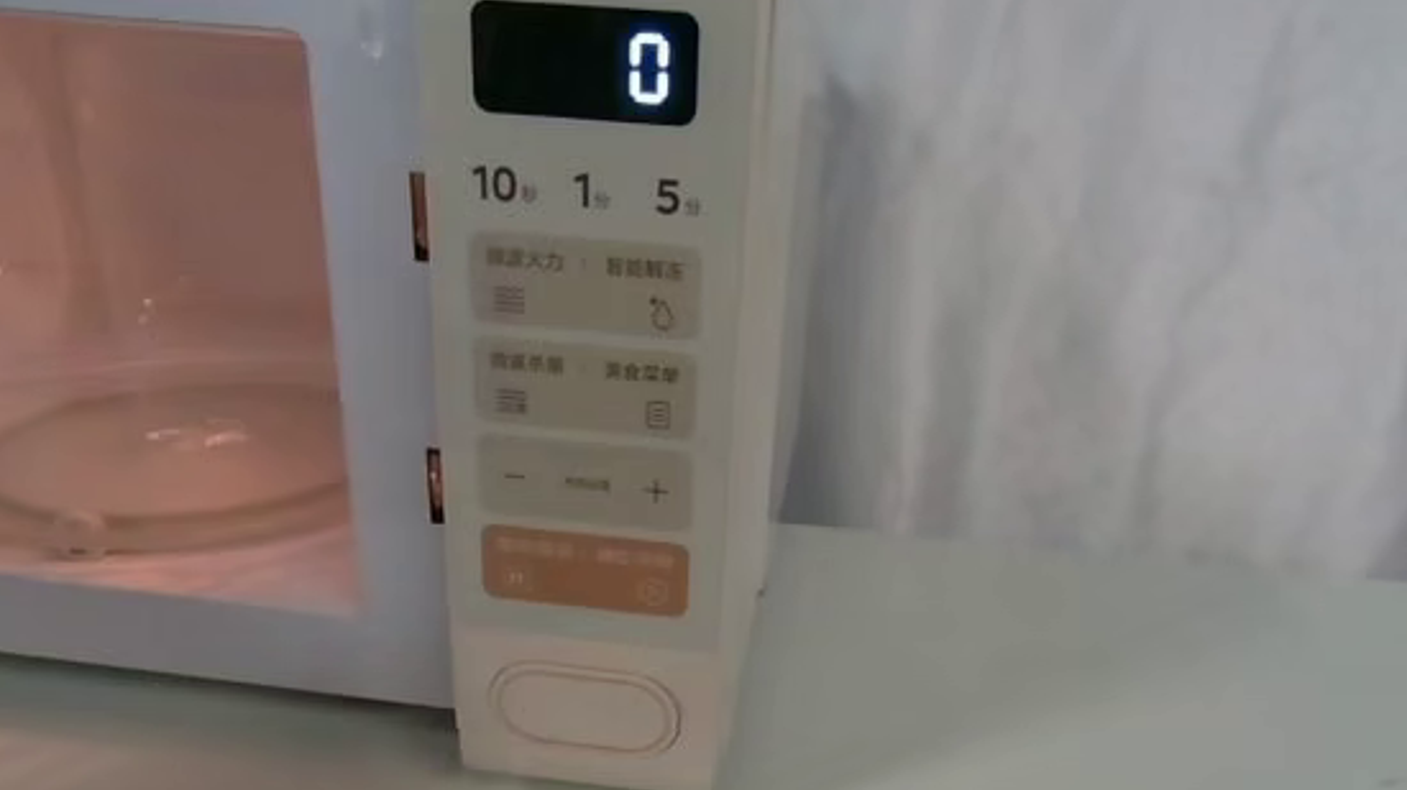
The actual length of the oval button at x=592, y=712 is close to six centimetres.
The segment joining the oval button at x=592, y=712 and the display at x=587, y=62 has a length of eighteen centimetres.
In terms of distance to the camera, between the display at x=587, y=62 and the oval button at x=592, y=712 the larger belongs to the oval button.
